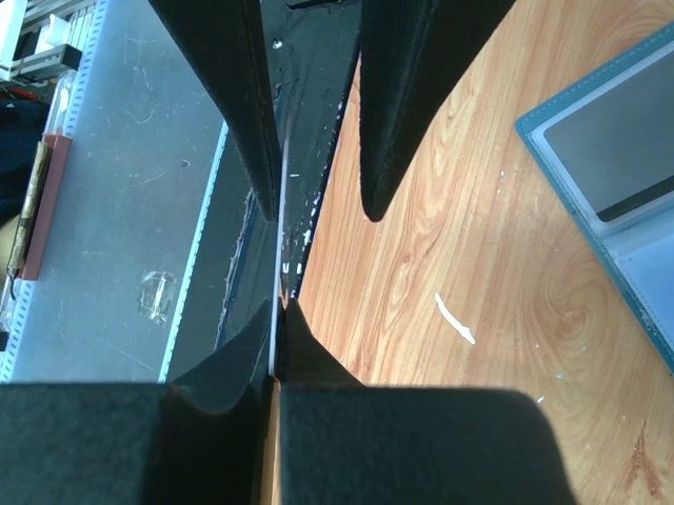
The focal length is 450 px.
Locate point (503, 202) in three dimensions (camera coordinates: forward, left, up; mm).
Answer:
(248, -88, 27)

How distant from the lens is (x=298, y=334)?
10.9cm

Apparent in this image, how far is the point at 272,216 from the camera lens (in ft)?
0.351

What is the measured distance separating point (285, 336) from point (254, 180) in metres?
0.038

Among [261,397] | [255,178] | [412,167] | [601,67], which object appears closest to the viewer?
[261,397]

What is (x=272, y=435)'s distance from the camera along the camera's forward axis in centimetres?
4.5

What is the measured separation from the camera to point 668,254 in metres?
0.195

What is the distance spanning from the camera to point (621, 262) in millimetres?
204

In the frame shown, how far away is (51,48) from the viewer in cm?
63.7

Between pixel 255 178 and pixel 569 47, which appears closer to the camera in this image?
pixel 255 178

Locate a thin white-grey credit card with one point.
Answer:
(281,210)

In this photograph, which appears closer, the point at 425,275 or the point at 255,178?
the point at 255,178

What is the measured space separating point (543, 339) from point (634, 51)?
0.463 ft

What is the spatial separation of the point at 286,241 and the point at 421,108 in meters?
0.245

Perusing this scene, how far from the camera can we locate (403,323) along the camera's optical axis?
0.881 ft

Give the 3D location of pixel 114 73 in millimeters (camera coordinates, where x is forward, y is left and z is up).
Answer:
(549, 282, 228)

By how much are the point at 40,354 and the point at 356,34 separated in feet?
1.737

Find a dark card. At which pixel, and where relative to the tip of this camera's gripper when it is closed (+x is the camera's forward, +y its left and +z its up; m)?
(657, 116), offset (0.056, -0.155, 0.077)

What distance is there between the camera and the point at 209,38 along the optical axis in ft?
0.214

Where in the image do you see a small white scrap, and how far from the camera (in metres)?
(453, 321), 0.252 metres
